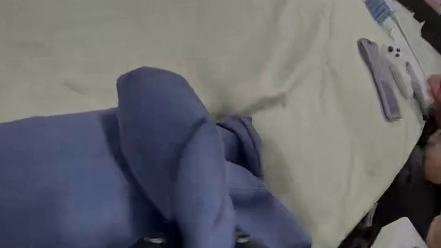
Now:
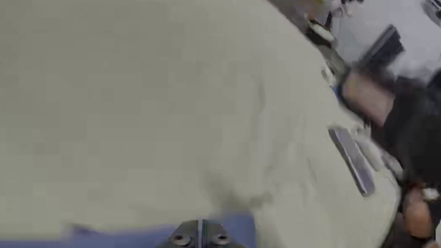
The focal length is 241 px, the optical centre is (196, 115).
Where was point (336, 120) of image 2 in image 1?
[366, 34]
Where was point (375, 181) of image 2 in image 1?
[401, 108]
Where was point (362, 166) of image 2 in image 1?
[390, 88]
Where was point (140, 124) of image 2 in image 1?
[137, 17]
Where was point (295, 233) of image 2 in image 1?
[307, 146]
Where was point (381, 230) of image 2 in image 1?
[401, 163]
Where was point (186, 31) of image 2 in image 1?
out of view
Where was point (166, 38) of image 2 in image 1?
out of view
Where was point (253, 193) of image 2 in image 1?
[265, 93]
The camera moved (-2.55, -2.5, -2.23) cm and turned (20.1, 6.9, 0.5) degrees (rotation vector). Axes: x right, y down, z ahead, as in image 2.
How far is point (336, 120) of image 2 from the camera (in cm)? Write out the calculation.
Same point in image 1: (366, 34)
Lens distortion: too large to triangulate
Depth ~ 53.0 cm
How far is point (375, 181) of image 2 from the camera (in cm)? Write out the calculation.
Same point in image 1: (401, 108)
Lens distortion: too large to triangulate
Depth ~ 43.8 cm
